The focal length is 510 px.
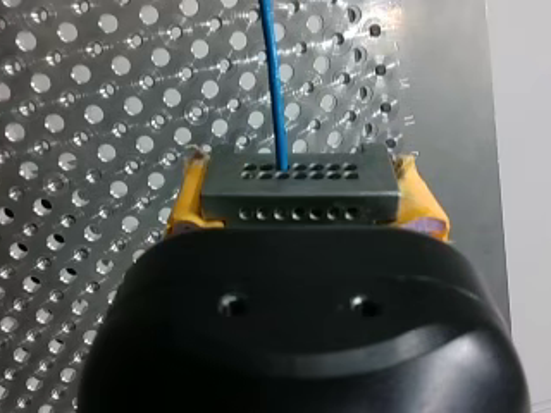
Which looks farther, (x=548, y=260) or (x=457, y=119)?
(x=548, y=260)

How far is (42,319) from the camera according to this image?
0.966 ft

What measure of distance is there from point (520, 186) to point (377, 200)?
1.062 meters

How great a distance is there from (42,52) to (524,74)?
37.68 inches

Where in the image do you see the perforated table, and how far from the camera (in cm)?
(49, 129), 26.6 cm

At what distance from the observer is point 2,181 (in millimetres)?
270

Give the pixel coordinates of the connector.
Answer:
(298, 181)

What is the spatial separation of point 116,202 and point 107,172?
0.017 m

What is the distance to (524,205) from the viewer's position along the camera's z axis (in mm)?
1068

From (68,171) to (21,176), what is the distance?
23 mm

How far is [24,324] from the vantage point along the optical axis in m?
0.293

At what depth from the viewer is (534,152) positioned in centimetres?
103.8

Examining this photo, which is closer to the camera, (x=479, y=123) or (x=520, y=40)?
(x=479, y=123)

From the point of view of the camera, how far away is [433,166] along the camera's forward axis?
11.71 inches

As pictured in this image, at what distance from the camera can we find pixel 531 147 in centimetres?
103.3

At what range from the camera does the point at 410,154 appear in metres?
0.294

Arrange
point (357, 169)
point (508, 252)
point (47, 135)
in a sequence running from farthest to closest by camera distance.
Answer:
point (508, 252), point (47, 135), point (357, 169)

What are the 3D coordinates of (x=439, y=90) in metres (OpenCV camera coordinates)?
(0.091, -0.064, 0.285)

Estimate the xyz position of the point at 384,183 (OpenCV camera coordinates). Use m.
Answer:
(0.023, -0.005, 0.109)
